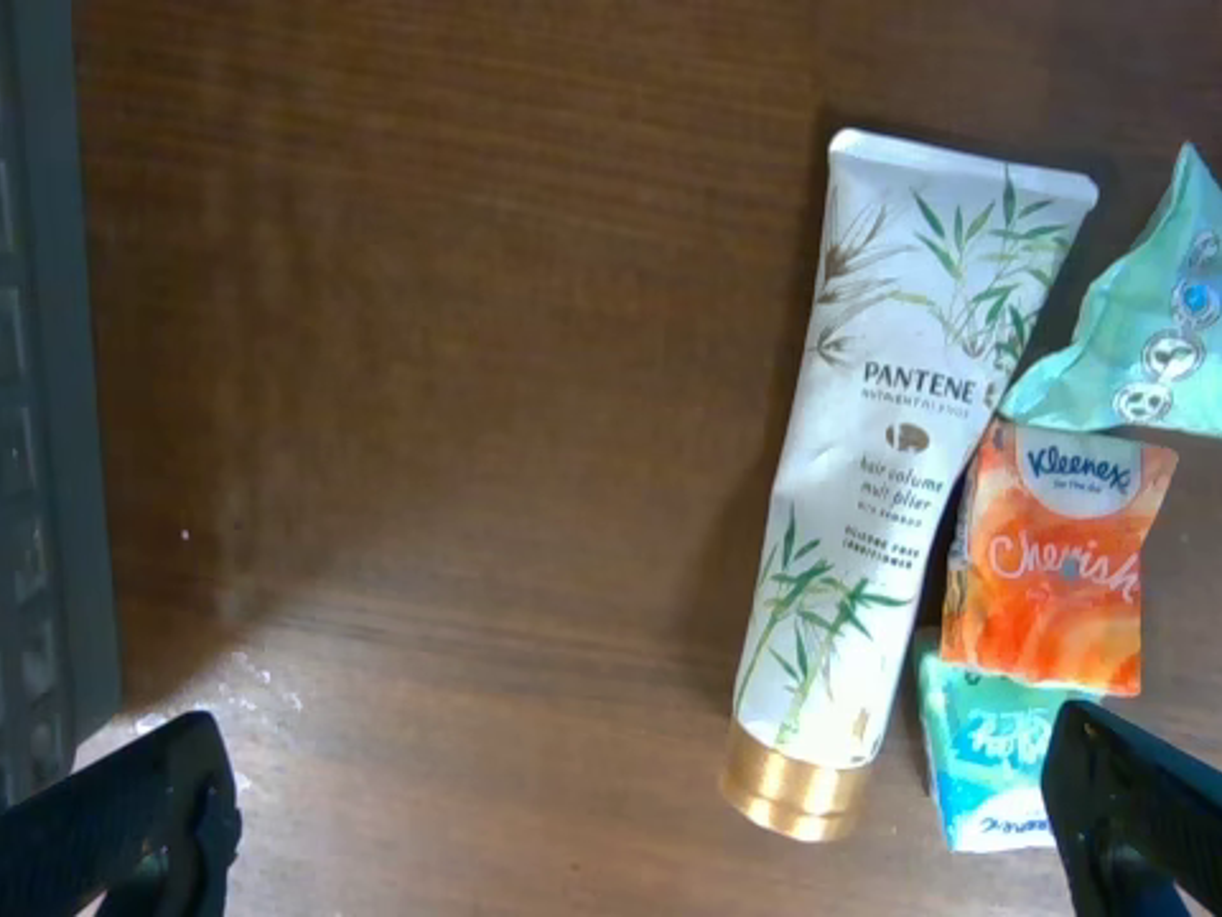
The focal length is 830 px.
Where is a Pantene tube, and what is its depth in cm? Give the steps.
Location: (950, 225)
Edges: (829, 839), (966, 157)
Apparent span = √((966 - 829)² + (839 - 157)²) = 696 px
Real span ≈ 21.2 cm
Distance = focal length · real span / apparent span = 830 · 21.2 / 696 = 25.3 cm
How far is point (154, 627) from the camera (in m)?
0.328
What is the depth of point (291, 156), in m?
0.274
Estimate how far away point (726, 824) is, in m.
0.316
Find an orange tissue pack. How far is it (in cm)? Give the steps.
Location: (1062, 497)
Edges: (1035, 684), (1075, 433)
Apparent span = √((1075 - 1035)² + (684 - 433)²) = 254 px
Real span ≈ 7.4 cm
Distance = focal length · real span / apparent span = 830 · 7.4 / 254 = 24.2 cm
